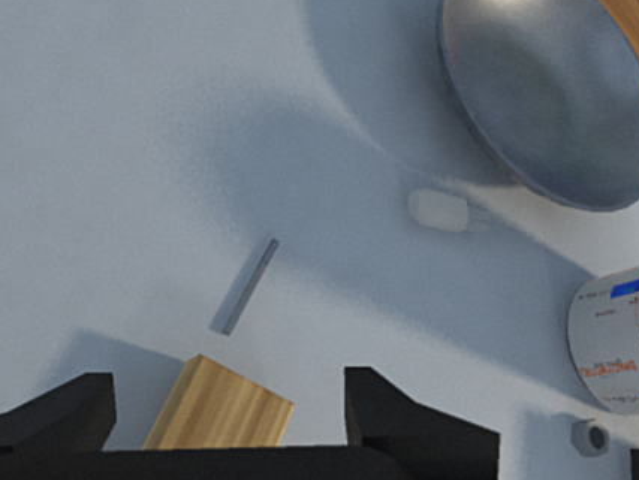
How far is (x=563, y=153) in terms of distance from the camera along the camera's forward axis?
1.142ft

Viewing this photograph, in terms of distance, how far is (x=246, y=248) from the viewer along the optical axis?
0.790 ft

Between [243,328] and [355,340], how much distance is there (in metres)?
0.05

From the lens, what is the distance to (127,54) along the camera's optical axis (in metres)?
0.24

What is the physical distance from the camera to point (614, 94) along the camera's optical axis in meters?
0.37

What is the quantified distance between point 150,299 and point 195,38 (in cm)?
12.0

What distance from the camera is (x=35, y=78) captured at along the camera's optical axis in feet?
0.73

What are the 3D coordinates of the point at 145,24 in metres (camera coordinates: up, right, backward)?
(0.092, -0.074, -0.252)

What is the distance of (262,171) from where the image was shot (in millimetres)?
256

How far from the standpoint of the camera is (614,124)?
0.36 m

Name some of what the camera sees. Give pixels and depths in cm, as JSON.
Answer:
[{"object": "bowl", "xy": [546, 80], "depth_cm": 36.3}, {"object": "plug", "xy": [446, 211], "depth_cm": 28.0}, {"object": "nut", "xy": [590, 438], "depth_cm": 29.3}]

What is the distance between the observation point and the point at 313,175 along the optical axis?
267 mm

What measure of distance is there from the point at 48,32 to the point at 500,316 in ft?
0.78

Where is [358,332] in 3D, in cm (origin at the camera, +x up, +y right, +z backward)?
(-4.0, 1.7, -25.2)
